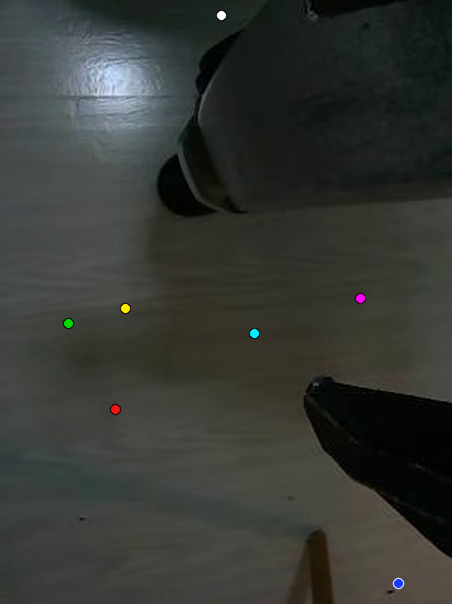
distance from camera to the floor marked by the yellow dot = 22.8 inches
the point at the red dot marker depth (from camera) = 23.1 inches
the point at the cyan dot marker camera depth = 24.2 inches
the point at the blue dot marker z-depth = 26.6 inches
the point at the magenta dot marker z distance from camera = 24.8 inches
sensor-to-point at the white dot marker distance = 22.0 inches
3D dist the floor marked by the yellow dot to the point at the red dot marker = 3.7 inches
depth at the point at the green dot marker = 22.4 inches
